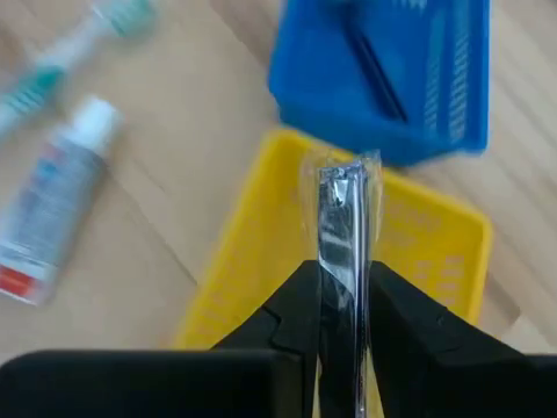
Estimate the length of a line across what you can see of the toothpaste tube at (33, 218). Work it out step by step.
Physical span ≈ 10.0 cm
Edges: (3, 291), (80, 109)
Apparent span = √((80 - 3)² + (291 - 109)²) = 198 px
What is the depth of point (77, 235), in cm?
18.8
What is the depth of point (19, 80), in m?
0.204
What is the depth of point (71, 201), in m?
0.177
